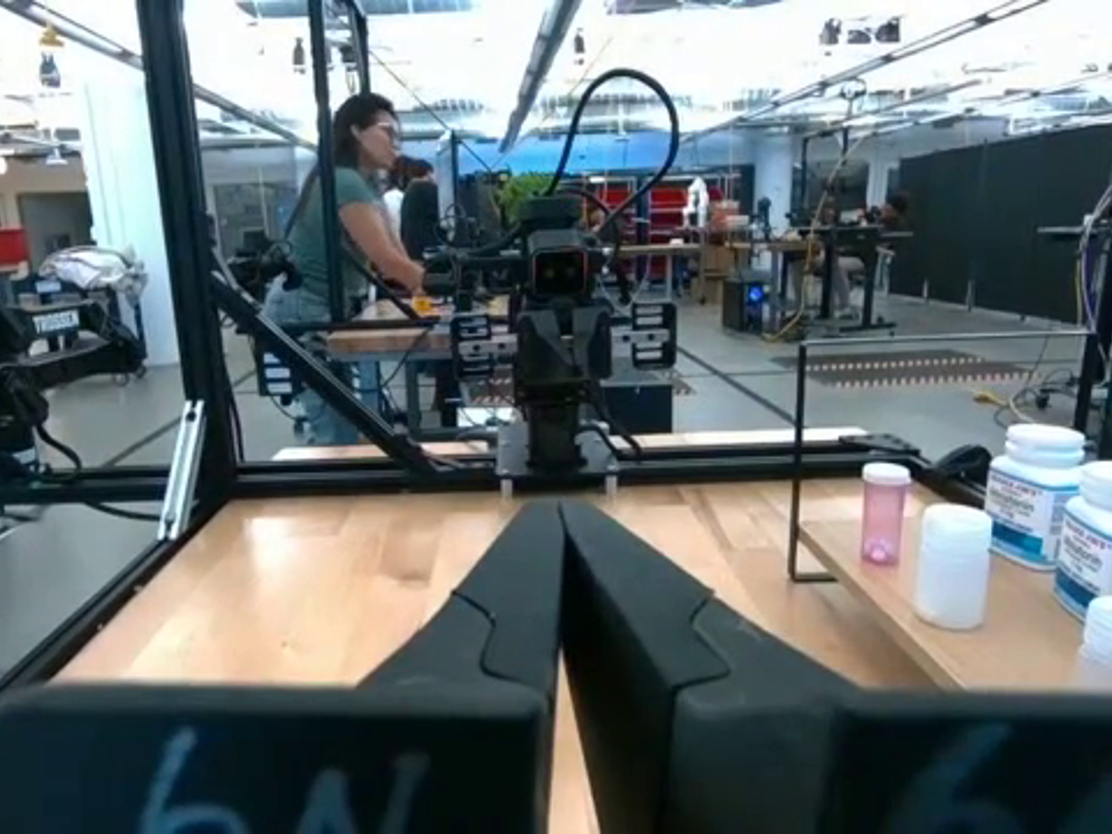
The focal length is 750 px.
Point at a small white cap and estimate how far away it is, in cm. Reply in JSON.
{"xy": [881, 473], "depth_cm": 48.1}
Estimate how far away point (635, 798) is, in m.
0.073
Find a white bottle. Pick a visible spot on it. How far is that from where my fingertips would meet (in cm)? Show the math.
Where the fingertips would meet: pixel (552, 540), depth: about 10.9 cm
White bottle: pixel (1034, 473), depth: about 45.6 cm
Ahead = object depth - fingertip depth = 45.6 - 10.9 = 34.7 cm
Right of the fingertips: about 33.3 cm
Down from the fingertips: about 1.9 cm
Straight-line distance = sqrt(ahead^2 + right^2 + down^2) = sqrt(34.7^2 + 33.3^2 + 1.9^2) = 48.1 cm
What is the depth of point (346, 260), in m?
2.188
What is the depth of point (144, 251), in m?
3.908
